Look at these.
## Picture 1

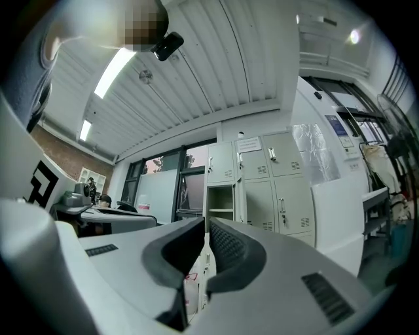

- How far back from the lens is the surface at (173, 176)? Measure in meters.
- Looks like 2.17 metres.
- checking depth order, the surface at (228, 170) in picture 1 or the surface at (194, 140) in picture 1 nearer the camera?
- Pretty sure it's the surface at (228, 170) in picture 1.
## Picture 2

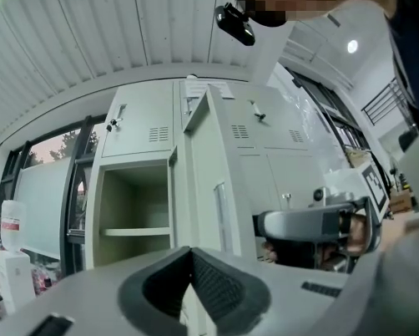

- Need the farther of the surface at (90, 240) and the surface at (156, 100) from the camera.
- It would be the surface at (156, 100).
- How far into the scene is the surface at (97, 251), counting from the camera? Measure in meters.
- The surface at (97, 251) sits about 0.24 metres away.
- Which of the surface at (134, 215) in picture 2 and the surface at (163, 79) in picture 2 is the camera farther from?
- The farther one is the surface at (163, 79) in picture 2.
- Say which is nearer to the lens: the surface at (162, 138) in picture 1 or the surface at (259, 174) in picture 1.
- It's the surface at (259, 174) in picture 1.
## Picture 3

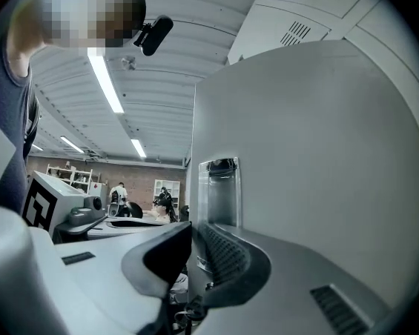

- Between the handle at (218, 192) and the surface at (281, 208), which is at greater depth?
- That's the handle at (218, 192).
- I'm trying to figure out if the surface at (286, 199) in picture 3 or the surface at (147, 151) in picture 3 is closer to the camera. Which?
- Going with the surface at (286, 199) in picture 3.
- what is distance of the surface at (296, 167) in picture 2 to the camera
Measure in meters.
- It's about 0.45 metres away.
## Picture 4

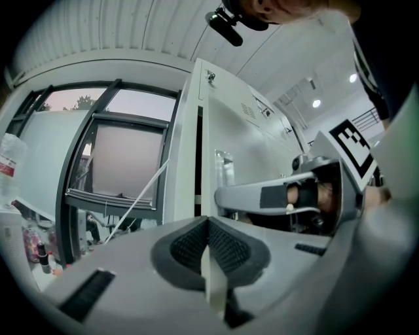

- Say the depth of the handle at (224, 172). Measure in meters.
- Approximately 0.14 metres.
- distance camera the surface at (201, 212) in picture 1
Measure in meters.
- About 1.56 metres from the camera.
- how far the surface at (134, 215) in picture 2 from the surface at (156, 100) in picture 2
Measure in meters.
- It's about 0.61 metres.
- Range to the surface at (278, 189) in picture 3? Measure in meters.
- Its depth is about 0.08 metres.
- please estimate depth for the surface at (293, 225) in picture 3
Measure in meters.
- Looks like 0.07 metres.
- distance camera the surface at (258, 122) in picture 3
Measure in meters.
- That's 0.10 metres.
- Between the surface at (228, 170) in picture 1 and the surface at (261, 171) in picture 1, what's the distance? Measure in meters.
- They're about 0.28 metres apart.
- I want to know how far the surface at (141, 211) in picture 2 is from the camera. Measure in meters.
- 0.63 metres or so.
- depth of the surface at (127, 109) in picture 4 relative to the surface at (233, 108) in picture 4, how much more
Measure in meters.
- It's 0.57 metres farther away.
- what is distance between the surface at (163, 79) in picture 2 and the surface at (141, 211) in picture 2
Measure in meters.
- My estimate is 1.44 metres.
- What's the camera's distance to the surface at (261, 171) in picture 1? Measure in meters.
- It's about 0.76 metres away.
